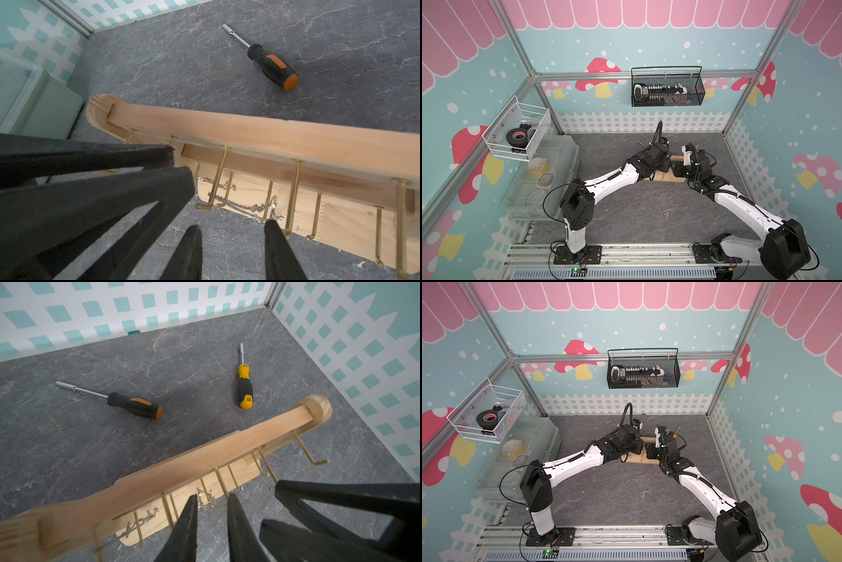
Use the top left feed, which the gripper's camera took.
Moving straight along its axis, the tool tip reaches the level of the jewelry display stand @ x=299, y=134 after 3.0 centimetres.
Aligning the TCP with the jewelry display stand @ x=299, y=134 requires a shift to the right.
